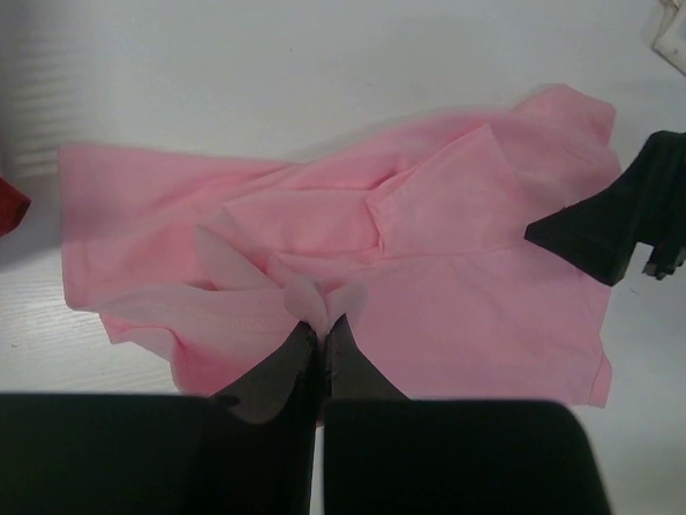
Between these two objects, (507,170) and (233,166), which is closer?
(233,166)

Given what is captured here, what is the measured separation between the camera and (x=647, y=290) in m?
0.482

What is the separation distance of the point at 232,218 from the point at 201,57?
0.144m

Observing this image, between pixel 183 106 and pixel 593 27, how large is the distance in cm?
43.6

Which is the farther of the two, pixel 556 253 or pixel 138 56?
pixel 138 56

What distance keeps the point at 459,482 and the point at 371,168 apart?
0.388m

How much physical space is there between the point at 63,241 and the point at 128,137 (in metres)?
0.097

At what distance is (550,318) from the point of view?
1.475 ft

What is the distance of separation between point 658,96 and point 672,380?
31.4cm

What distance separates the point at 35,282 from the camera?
34.6cm

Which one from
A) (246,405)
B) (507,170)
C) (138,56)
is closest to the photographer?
(246,405)

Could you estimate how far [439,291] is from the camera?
16.68 inches

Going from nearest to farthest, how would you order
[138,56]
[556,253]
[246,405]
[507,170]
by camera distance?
[246,405]
[556,253]
[138,56]
[507,170]

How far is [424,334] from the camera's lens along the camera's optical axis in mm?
418

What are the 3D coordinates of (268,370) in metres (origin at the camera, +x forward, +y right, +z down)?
(0.091, -0.015, 0.023)

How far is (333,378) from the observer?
3.43 inches

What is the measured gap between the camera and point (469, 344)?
427 mm

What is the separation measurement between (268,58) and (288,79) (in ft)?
0.083

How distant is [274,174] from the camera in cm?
38.9

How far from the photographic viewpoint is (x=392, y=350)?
40.9cm

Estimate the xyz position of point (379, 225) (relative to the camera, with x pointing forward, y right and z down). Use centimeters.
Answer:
(39.5, 3.2, -2.8)

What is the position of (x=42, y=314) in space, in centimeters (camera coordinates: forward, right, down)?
(34.6, -23.3, 4.4)

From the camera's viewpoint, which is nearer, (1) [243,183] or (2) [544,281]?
(1) [243,183]
